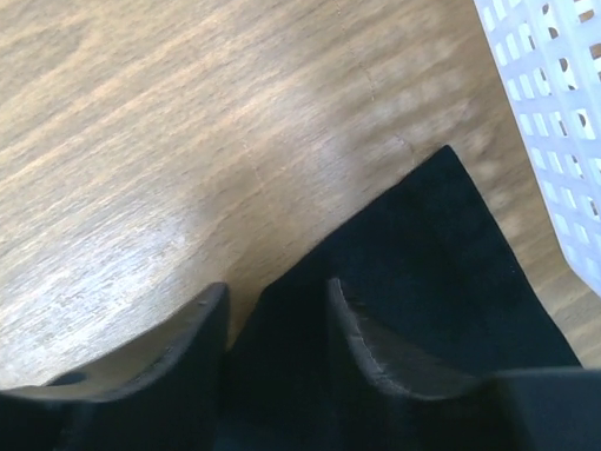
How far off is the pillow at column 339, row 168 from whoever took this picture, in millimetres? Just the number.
not in frame

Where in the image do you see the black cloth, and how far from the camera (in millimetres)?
column 444, row 265, 161 mm

